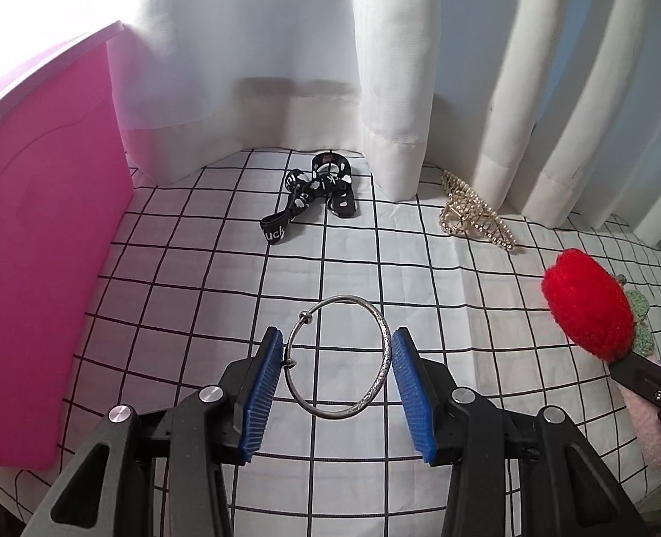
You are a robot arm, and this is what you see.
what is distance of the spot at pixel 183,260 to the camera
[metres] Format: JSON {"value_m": 0.246}
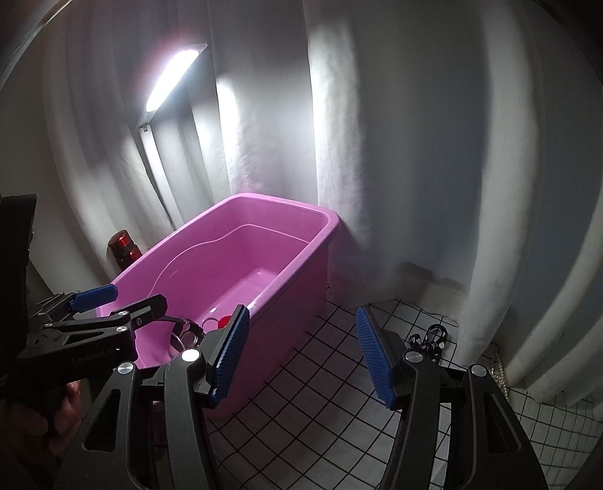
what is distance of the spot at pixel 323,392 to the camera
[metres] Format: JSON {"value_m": 0.307}
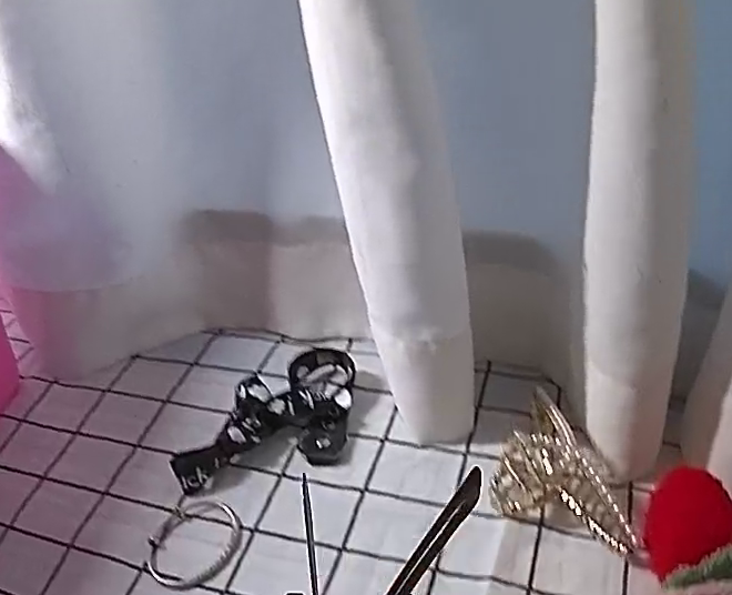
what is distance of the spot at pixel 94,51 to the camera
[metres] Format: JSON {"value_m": 0.345}
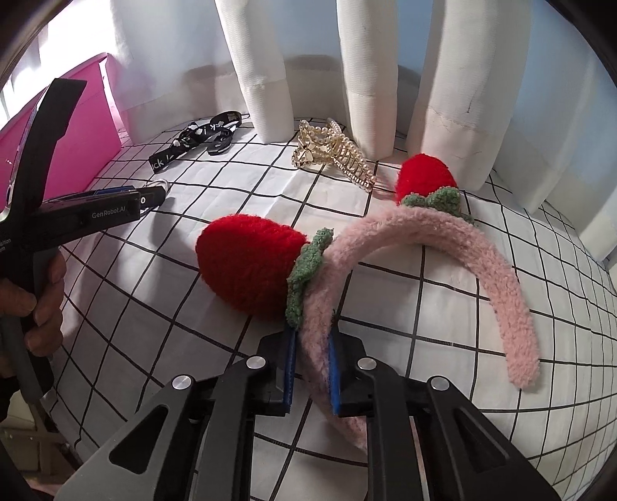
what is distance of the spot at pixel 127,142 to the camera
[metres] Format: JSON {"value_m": 0.285}
